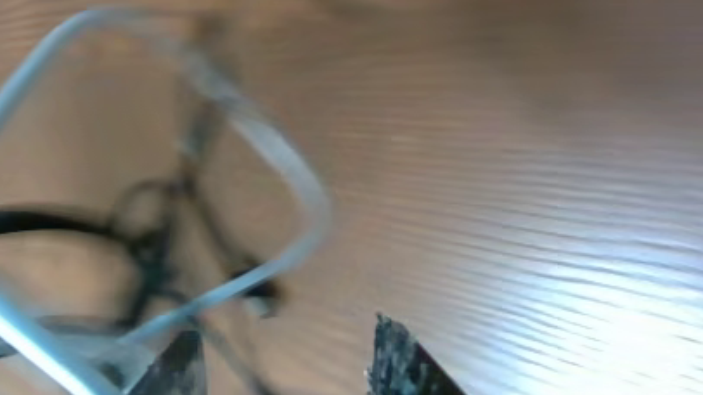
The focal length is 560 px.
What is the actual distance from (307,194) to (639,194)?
0.145 metres

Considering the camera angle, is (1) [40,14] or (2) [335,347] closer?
(2) [335,347]

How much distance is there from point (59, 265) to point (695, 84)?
51.2 centimetres

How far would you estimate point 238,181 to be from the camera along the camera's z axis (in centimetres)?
31.4

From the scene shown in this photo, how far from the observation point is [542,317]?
0.697 feet

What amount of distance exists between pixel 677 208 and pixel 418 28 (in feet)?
0.360

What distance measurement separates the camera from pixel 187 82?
332 millimetres

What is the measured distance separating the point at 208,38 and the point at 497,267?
0.666 ft

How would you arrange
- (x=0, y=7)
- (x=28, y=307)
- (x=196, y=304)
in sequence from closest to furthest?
(x=196, y=304)
(x=0, y=7)
(x=28, y=307)

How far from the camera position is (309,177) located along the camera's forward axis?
10.94 inches

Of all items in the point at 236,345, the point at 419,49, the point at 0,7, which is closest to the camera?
the point at 419,49

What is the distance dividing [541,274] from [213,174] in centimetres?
19.4

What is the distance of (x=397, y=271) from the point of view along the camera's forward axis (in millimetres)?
251

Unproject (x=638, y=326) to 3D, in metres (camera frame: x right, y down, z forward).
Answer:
(0.090, 0.041, 0.193)

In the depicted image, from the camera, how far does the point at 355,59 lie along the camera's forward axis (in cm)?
25.0

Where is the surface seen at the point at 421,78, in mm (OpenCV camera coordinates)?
(27, -48, 230)

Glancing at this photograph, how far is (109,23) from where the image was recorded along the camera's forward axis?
38.5 cm

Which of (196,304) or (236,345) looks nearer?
(236,345)

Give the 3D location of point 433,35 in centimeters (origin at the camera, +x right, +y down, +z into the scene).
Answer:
(3.1, -6.3, 22.4)

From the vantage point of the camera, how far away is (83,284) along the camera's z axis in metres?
0.475

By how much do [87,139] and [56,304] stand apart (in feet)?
0.641

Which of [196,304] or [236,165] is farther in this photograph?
[196,304]

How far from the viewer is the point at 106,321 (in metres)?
0.454
